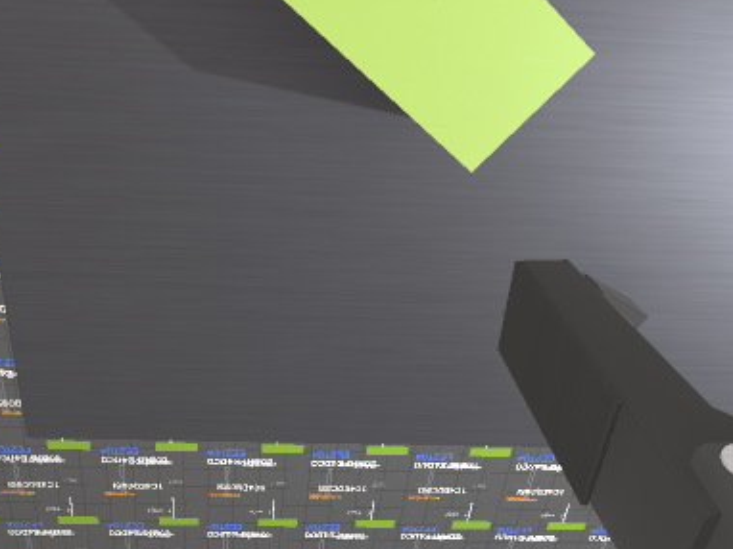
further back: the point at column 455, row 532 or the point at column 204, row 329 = point at column 455, row 532
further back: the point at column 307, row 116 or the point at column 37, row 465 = point at column 37, row 465
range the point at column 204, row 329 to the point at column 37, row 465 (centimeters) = 109
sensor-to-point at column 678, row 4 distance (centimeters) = 26
